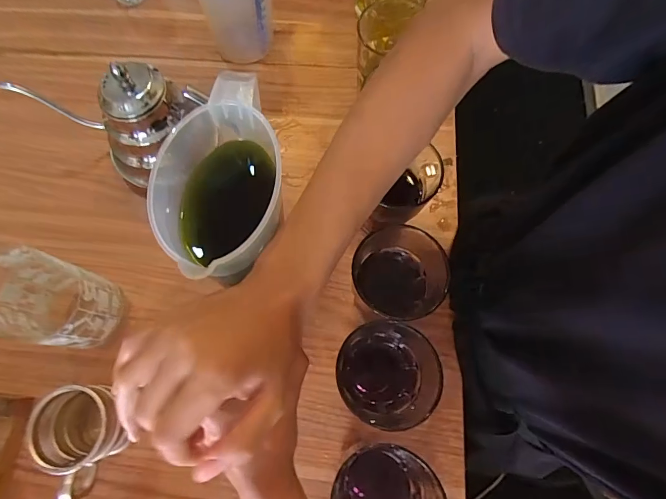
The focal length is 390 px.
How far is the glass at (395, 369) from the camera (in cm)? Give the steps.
Endpoints: (389, 321), (389, 431)
Physical size: about 11.5 cm
Size in pixels = 431 - 321 = 110 px
Distance = focal length * physical size / size in pixels = 390 * 11.5 / 110 = 40.8 cm
